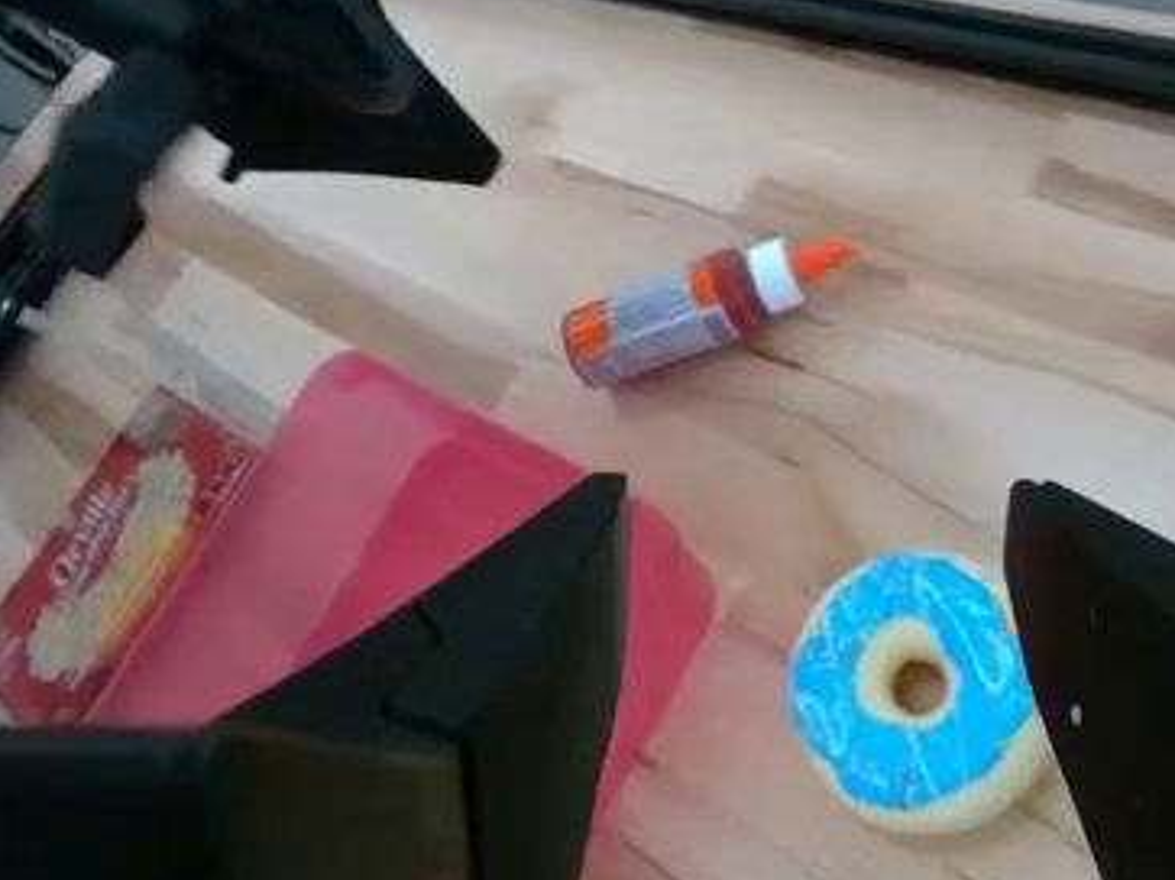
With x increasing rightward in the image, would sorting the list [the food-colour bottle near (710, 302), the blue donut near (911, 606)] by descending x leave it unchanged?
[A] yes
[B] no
B
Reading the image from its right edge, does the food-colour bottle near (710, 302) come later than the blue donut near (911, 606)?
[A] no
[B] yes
B
